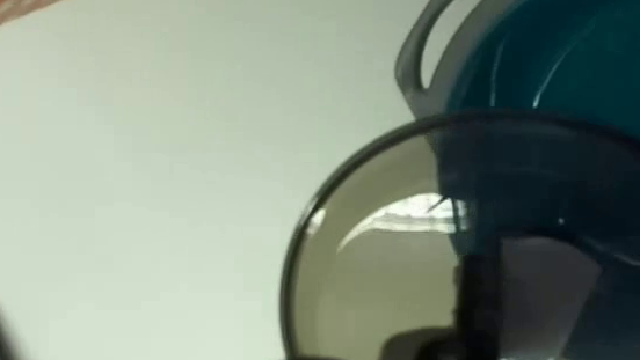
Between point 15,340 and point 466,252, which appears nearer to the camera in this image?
point 466,252

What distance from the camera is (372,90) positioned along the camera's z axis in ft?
1.079

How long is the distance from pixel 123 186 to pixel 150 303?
54 millimetres

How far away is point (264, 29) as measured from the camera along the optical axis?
0.346 m

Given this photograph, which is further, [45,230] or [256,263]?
[45,230]

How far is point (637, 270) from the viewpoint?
157 millimetres

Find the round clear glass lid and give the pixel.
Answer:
(602, 236)

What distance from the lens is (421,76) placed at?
0.810ft

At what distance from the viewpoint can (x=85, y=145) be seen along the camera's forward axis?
400mm

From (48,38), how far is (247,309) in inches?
5.72

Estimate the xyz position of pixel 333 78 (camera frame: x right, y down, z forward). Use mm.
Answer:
(6, -40, 336)

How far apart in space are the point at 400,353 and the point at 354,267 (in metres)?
0.049

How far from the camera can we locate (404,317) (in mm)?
178

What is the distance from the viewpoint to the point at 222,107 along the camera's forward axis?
363 mm

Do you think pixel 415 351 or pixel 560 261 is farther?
pixel 560 261

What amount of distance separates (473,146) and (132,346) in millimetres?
288

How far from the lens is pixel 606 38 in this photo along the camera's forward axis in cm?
28.0

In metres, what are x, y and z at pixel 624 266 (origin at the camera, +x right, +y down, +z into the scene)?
(0.059, 0.017, 0.157)
